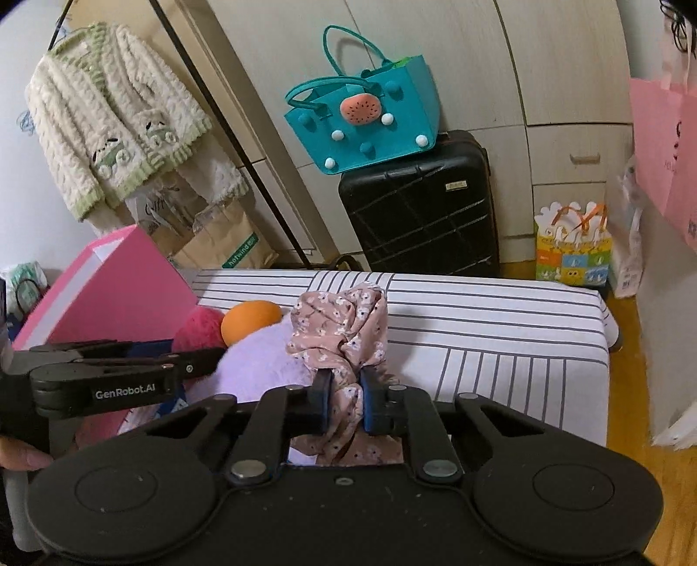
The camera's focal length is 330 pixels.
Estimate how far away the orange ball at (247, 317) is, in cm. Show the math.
Actual span ≈ 4.6 cm
Endpoints: (220, 331), (276, 304)
Apparent span = √((276 − 220)² + (331 − 304)²) = 62 px
Depth = focal length × actual span / apparent span = 330 × 4.6 / 62 = 24.5 cm
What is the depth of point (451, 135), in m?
0.69
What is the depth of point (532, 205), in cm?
83.6
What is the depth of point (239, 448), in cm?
6.3
